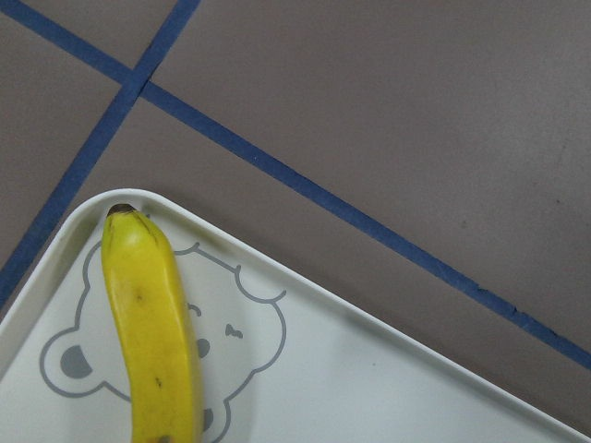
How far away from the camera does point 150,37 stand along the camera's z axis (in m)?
0.23

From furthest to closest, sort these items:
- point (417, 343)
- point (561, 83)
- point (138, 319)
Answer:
1. point (561, 83)
2. point (417, 343)
3. point (138, 319)

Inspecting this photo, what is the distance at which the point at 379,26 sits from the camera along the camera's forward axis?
257 mm

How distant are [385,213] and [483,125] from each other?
0.286ft

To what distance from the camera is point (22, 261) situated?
21.3cm

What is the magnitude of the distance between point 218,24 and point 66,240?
0.14 meters

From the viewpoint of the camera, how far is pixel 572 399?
0.918 ft

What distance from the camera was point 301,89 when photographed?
246 mm

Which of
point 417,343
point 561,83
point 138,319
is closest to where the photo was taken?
point 138,319

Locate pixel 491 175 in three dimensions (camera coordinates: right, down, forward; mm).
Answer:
(123, -30, 271)

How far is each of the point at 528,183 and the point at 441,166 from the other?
6.2 cm

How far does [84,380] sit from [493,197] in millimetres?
256

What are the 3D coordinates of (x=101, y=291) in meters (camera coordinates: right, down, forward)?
(-0.099, 0.034, 0.219)

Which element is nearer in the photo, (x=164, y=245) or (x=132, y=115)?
(x=164, y=245)

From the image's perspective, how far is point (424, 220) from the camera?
10.25 inches

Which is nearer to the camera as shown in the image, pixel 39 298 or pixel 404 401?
pixel 39 298

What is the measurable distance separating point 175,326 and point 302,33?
0.17 meters

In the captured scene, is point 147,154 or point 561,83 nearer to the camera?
point 147,154

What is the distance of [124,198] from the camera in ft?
0.71

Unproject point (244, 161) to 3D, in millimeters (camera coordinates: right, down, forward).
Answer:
(-29, -35, 238)

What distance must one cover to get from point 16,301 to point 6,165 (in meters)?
0.07

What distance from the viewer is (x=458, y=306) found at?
0.26 metres

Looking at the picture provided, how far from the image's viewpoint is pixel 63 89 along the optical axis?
8.62 inches
